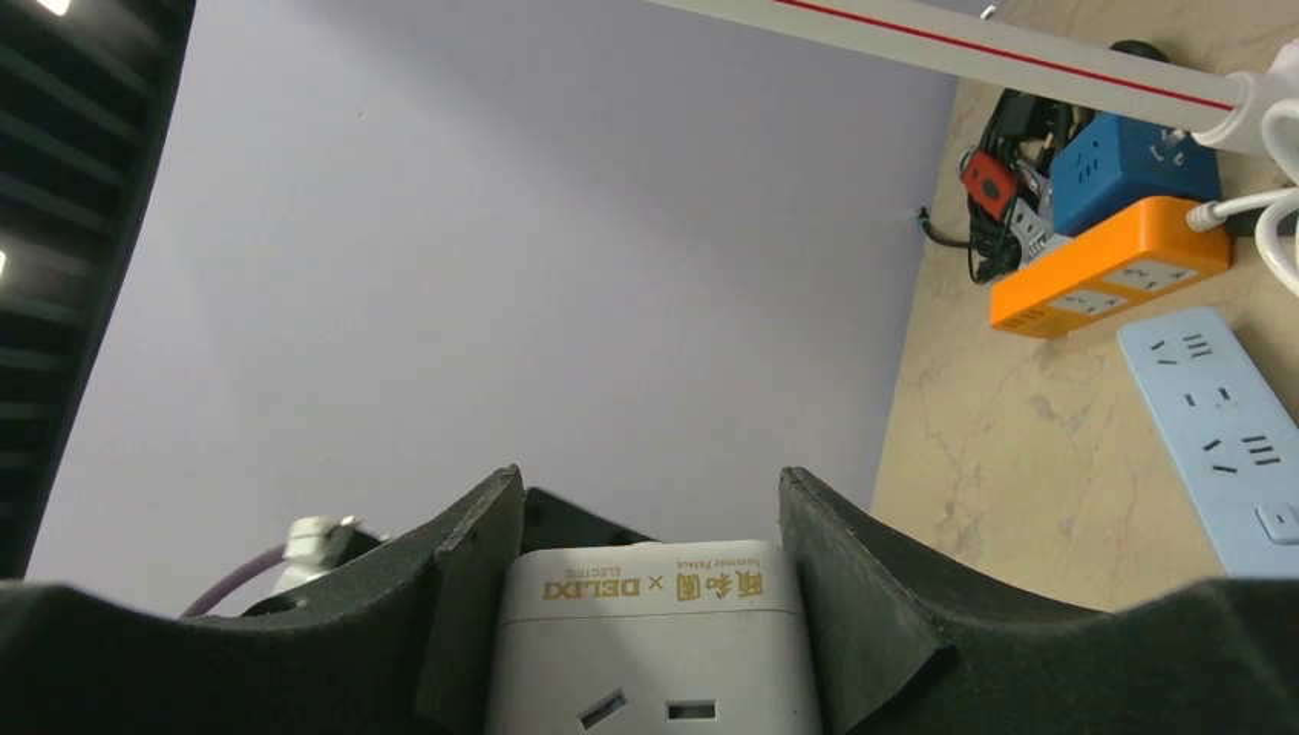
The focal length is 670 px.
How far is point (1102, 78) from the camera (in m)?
0.30
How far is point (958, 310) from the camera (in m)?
0.65
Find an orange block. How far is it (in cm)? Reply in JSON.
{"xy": [1138, 256], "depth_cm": 35.5}
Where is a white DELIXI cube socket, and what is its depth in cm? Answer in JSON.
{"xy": [651, 634], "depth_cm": 10.5}
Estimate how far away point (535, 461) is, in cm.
77.4
